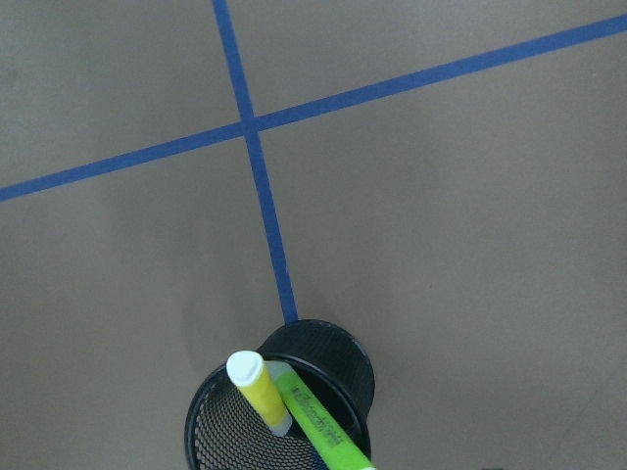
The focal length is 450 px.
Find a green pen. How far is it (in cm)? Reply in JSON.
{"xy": [338, 450], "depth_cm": 15.8}
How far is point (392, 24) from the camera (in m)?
0.290
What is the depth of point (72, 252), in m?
0.342
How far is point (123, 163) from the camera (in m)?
0.332
